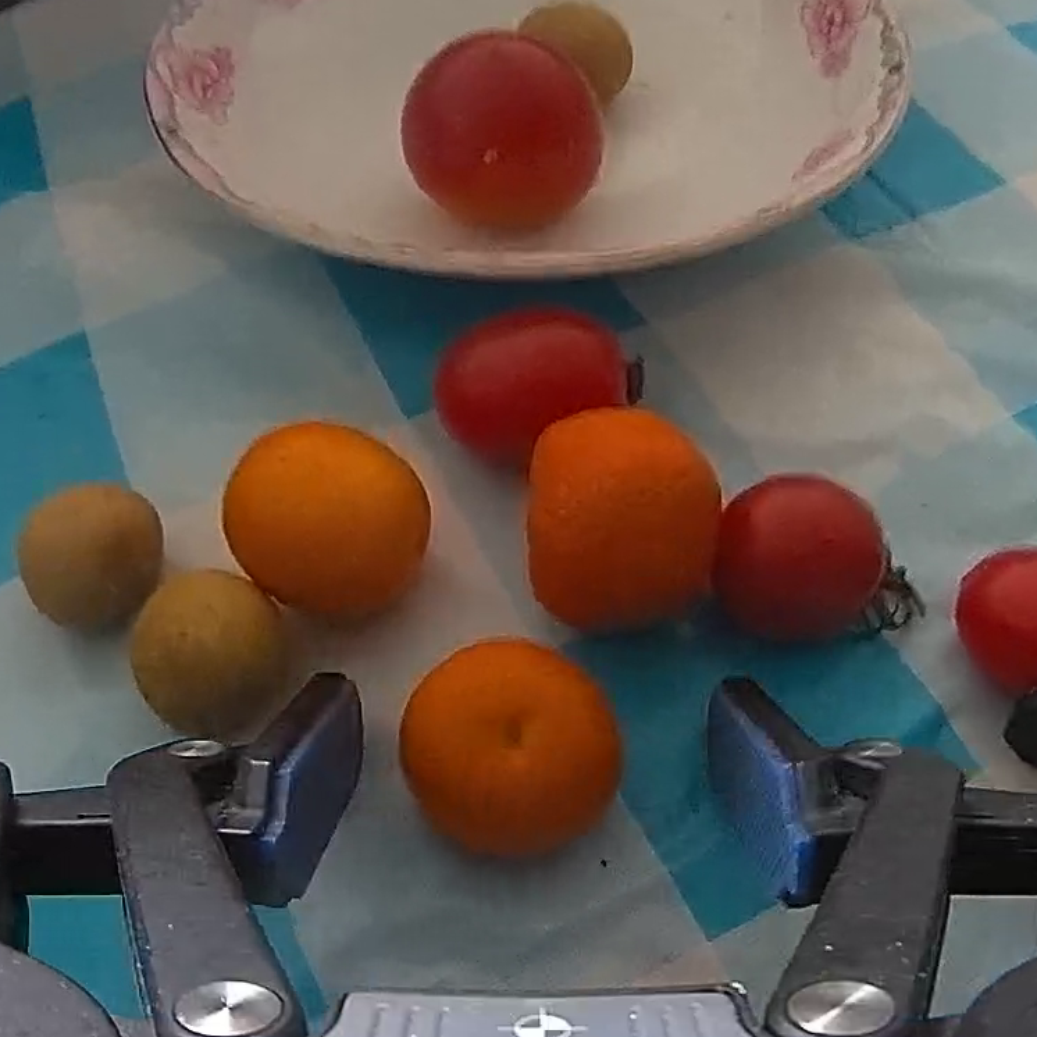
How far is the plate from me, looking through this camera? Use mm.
roughly 254 mm
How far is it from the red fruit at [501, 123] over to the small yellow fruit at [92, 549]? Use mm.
roughly 113 mm
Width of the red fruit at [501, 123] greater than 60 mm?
no
